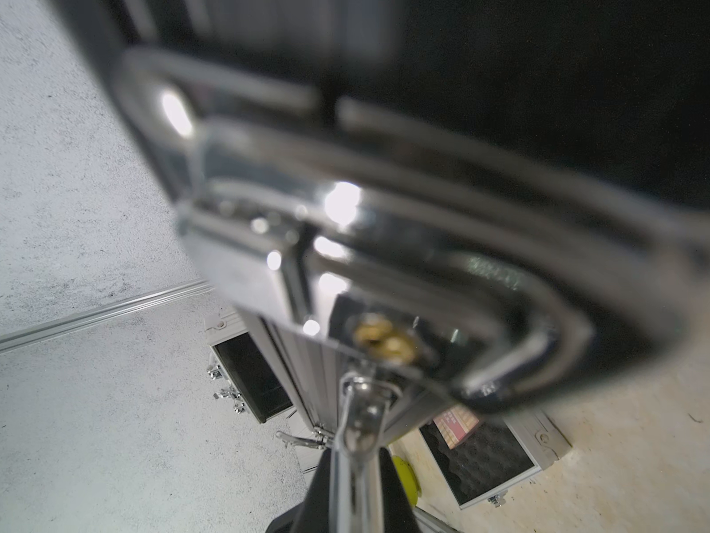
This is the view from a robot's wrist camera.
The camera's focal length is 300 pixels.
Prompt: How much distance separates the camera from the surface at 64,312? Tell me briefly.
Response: Around 29.4 in.

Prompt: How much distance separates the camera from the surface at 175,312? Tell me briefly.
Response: Around 33.2 in.

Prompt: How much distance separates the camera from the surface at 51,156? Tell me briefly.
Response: Around 19.1 in.

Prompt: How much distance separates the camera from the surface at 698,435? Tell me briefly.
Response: Around 5.5 in.

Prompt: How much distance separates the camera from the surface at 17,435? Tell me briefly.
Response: Around 26.0 in.

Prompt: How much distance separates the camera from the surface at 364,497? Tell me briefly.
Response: Around 2.6 in.

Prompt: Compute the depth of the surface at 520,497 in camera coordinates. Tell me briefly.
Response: About 11.2 in.

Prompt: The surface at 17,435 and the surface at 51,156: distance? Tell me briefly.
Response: Looks like 24.3 in.

